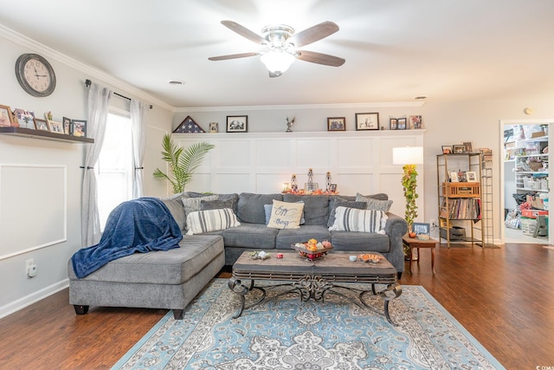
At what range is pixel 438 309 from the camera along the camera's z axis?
2.56m

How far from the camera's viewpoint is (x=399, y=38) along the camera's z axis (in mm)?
2709

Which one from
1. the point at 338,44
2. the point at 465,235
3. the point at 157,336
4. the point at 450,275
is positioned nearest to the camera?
the point at 157,336

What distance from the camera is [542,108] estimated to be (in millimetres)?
4969

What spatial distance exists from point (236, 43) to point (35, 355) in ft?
9.66

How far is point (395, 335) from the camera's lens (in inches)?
84.4

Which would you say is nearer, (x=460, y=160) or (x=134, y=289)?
(x=134, y=289)

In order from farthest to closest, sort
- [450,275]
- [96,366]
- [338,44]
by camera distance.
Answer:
1. [450,275]
2. [338,44]
3. [96,366]

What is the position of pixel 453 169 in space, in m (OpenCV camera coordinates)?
(3.14, -0.28, 5.17)

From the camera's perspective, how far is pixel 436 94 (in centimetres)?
457

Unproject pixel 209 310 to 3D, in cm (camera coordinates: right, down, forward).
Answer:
(-60, 111, 257)

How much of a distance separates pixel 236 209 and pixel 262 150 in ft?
4.84

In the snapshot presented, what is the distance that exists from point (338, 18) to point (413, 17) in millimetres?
607

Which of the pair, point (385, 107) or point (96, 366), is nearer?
point (96, 366)

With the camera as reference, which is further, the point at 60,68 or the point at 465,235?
the point at 465,235

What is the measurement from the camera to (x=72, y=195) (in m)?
3.22

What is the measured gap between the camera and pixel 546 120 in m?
4.98

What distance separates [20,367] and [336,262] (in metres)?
2.27

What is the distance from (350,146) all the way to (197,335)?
3997 mm

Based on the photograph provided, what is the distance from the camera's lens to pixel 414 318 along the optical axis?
2.41m

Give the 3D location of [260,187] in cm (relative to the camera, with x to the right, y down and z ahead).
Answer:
(-30, 5, 538)

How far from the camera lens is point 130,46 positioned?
113 inches

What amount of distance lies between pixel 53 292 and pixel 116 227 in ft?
3.34
